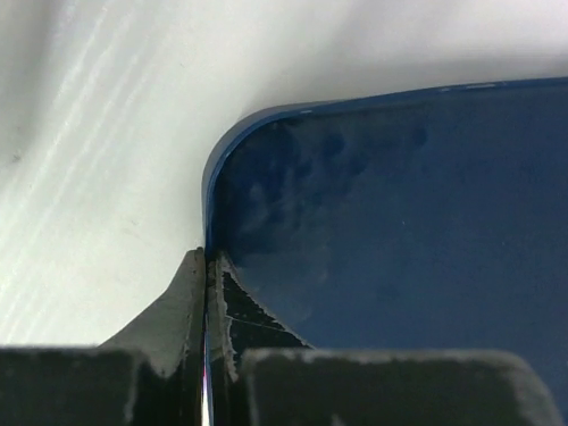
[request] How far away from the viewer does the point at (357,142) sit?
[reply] 15.2 cm
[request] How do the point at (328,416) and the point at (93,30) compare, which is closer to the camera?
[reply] the point at (328,416)
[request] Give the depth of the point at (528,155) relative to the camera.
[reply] 17.1 cm
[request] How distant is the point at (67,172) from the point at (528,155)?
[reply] 14.6 cm
